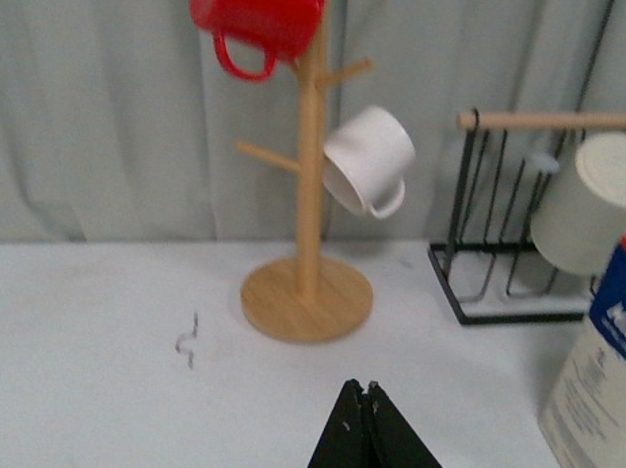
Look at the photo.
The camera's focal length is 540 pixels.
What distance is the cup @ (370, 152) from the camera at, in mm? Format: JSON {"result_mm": 433}
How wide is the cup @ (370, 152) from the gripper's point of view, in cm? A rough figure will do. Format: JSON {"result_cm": 8}
